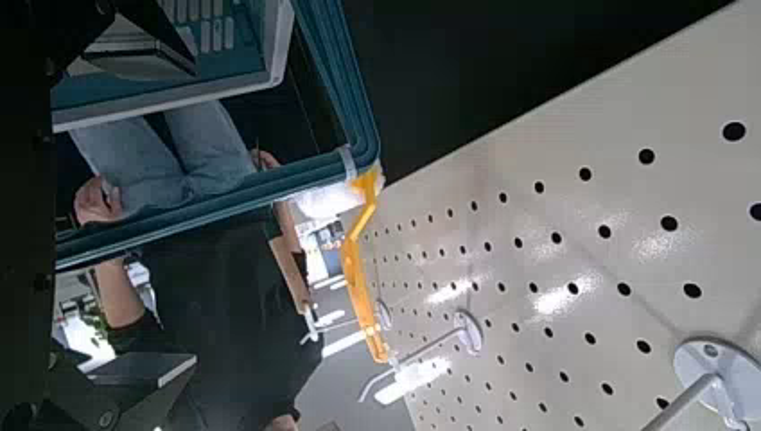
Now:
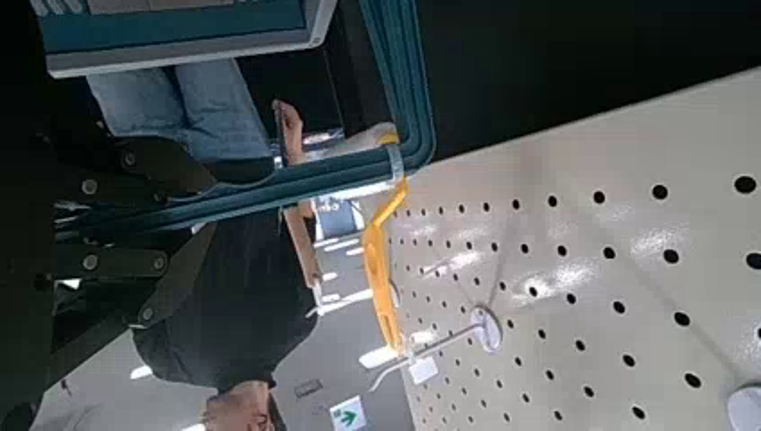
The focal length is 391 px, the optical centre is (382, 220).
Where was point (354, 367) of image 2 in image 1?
[370, 404]
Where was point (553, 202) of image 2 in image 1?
[504, 198]
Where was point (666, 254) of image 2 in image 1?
[600, 230]
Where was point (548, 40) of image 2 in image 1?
[481, 54]
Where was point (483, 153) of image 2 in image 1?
[440, 163]
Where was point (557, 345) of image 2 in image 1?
[530, 336]
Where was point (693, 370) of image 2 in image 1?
[642, 337]
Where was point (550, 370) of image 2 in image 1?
[528, 363]
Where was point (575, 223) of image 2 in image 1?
[524, 215]
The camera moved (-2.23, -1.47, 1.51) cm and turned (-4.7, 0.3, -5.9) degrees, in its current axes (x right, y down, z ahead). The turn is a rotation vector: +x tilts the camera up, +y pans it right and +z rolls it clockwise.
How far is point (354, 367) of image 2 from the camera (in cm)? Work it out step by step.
Match in image 1: (370, 404)
Lens distortion: small
Corrected for the turn = (370, 404) rotated by (4.7, -0.3, 5.9) degrees = (352, 364)
Parallax in y = 364 − 367 = -3 px, too small to triangulate
Depth ≈ 377.4 cm
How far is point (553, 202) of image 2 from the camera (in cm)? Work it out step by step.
Match in image 1: (504, 198)
Lens distortion: small
Corrected for the turn = (504, 198) rotated by (4.7, -0.3, 5.9) degrees = (506, 178)
Parallax in x = 506 − 553 = -47 px
Pixels from centre = 506 − 382 = 124 px
Depth = (focal length × move right − pixels from centre × move ahead) / parallax = (391 × (-2.23) − 124 × 1.51) / (-47) = (-871.93 − 187.24) / (-47) = -1059.17 / (-47) = 22.5 cm
